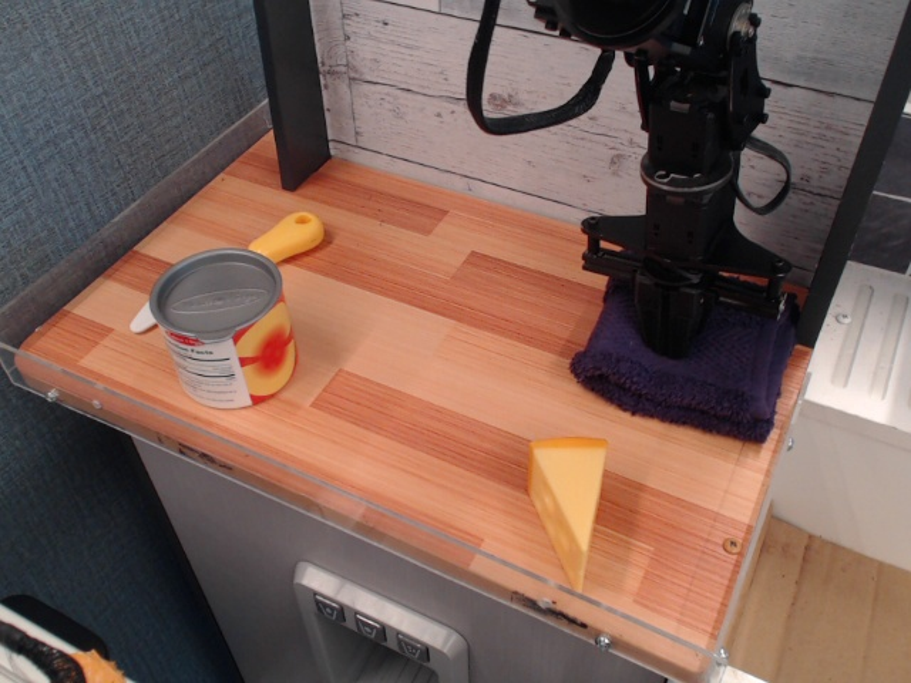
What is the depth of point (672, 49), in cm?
30.8
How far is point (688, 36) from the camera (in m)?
0.310
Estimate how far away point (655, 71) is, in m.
0.349
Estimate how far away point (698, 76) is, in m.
0.326
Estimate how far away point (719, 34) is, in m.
0.317
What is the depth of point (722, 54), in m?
0.324
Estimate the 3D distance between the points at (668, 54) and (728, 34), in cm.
3.3
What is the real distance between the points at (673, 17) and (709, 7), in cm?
4.7
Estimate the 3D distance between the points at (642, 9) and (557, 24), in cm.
4.8
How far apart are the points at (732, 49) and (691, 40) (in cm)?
2.5
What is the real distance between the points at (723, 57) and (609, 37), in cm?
6.7
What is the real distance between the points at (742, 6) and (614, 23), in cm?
7.6
